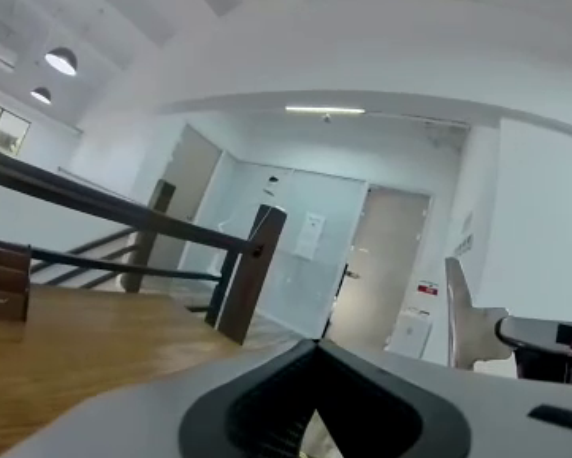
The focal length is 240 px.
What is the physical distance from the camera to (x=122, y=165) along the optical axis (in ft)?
10.824

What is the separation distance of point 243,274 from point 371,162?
2724 millimetres

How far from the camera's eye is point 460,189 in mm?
2336

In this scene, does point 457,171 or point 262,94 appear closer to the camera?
point 262,94

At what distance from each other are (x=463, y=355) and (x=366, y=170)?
3.514 metres

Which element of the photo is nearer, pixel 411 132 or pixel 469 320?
pixel 469 320

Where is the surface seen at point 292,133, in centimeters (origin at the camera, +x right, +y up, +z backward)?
(9.5, 172.7, -415.3)

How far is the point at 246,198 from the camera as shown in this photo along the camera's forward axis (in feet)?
14.495

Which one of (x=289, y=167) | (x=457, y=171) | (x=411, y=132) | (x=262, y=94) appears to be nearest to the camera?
(x=262, y=94)

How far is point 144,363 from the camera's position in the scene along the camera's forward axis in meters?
0.468

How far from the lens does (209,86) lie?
87.37 inches

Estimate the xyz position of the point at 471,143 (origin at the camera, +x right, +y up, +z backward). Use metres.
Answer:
(2.001, 0.933, -2.062)

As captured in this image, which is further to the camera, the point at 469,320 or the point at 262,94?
the point at 262,94

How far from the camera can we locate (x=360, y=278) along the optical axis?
330.8 cm

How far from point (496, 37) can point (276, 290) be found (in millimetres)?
3953

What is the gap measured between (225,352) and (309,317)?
116.45 inches

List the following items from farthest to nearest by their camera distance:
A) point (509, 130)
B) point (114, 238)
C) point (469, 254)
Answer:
point (114, 238), point (469, 254), point (509, 130)

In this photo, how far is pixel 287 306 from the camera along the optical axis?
361.5cm

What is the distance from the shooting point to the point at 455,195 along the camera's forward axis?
8.635ft

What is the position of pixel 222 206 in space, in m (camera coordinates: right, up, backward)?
(-1.240, 0.428, -4.624)

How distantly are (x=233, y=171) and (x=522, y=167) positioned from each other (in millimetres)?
4508

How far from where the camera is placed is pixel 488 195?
42.93 inches

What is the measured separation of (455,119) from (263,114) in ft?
13.109
